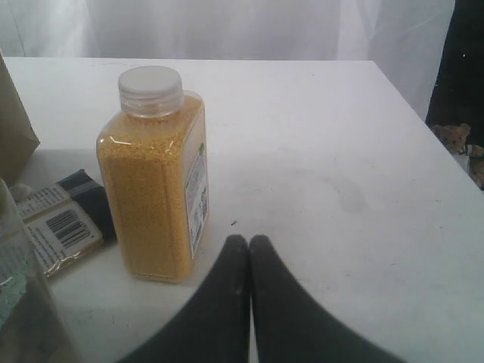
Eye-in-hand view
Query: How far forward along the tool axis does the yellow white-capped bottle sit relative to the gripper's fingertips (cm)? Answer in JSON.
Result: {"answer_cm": 12.4}
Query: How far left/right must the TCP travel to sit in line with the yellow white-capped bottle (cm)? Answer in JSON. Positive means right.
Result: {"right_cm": -5.9}
